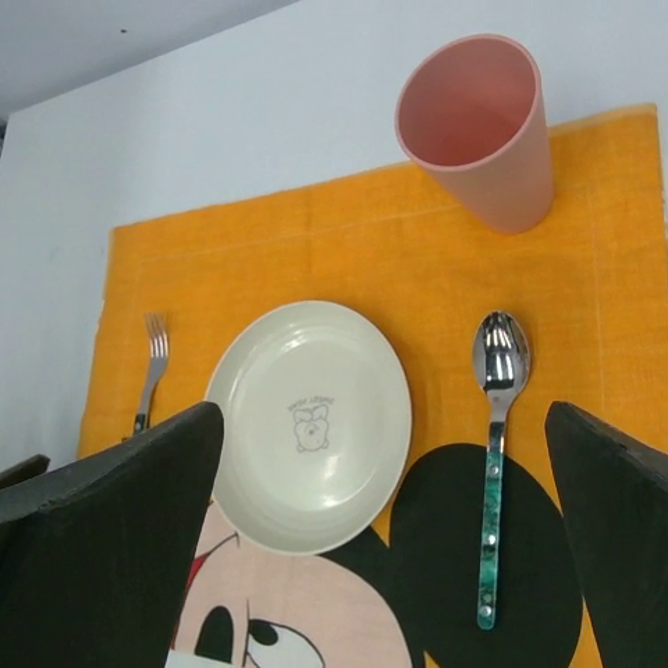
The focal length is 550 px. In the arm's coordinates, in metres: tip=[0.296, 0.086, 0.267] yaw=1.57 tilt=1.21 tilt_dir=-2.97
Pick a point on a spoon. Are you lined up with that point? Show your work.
Spoon: at (500, 355)
Where the gripper would land if lowered straight down: (546, 468)
Gap right in the picture: about -0.020 m
Gap up in the picture: about 0.075 m
Picture right, in the arm's axes = (cos(yaw), sin(yaw)) = (cos(1.57), sin(1.57)) = (0.001, 1.000)
Picture up, in the arm's axes = (-sin(yaw), cos(yaw)) = (-1.000, 0.001)
Move = gap right * picture right + gap up * picture up = -0.020 * (0.001, 1.000) + 0.075 * (-1.000, 0.001) = (-0.075, -0.020) m
New position = tip + move = (0.296, 0.086) + (-0.075, -0.020) = (0.221, 0.066) m
Distance to move = sqrt((-0.075)^2 + (-0.020)^2) = 0.078 m
Lined up (within 0.02 m)? 0.078 >= 0.02, so no
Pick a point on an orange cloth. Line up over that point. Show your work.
Orange cloth: at (376, 242)
Where the gripper would land if lowered straight down: (546, 468)
Gap right in the picture: about -0.125 m
Gap up in the picture: about 0.191 m
Picture right, in the arm's axes = (cos(yaw), sin(yaw)) = (cos(1.57), sin(1.57)) = (0.001, 1.000)
Picture up, in the arm's axes = (-sin(yaw), cos(yaw)) = (-1.000, 0.001)
Move = gap right * picture right + gap up * picture up = -0.125 * (0.001, 1.000) + 0.191 * (-1.000, 0.001) = (-0.191, -0.125) m
New position = tip + move = (0.296, 0.086) + (-0.191, -0.125) = (0.105, -0.039) m
Distance to move = sqrt((-0.191)^2 + (-0.125)^2) = 0.228 m
Lined up to begin with (within 0.02 m)? 0.228 >= 0.02, so no
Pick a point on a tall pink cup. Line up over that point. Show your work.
Tall pink cup: at (472, 125)
Where the gripper would land if lowered straight down: (546, 468)
Gap right in the picture: about -0.019 m
Gap up in the picture: about 0.231 m
Picture right, in the arm's axes = (cos(yaw), sin(yaw)) = (cos(1.57), sin(1.57)) = (0.001, 1.000)
Picture up, in the arm's axes = (-sin(yaw), cos(yaw)) = (-1.000, 0.001)
Move = gap right * picture right + gap up * picture up = -0.019 * (0.001, 1.000) + 0.231 * (-1.000, 0.001) = (-0.231, -0.019) m
New position = tip + move = (0.296, 0.086) + (-0.231, -0.019) = (0.065, 0.067) m
Distance to move = sqrt((-0.231)^2 + (-0.019)^2) = 0.232 m
Lined up to begin with (within 0.02 m)? 0.232 >= 0.02, so no
